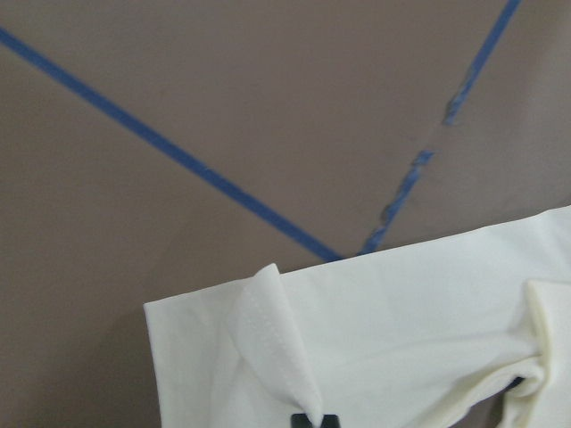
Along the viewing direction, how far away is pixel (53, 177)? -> 30.1 centimetres
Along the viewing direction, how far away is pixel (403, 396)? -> 28.7 centimetres
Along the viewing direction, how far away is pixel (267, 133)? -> 33.3 centimetres
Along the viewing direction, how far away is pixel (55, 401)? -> 26.9 centimetres
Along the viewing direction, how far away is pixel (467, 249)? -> 32.8 centimetres
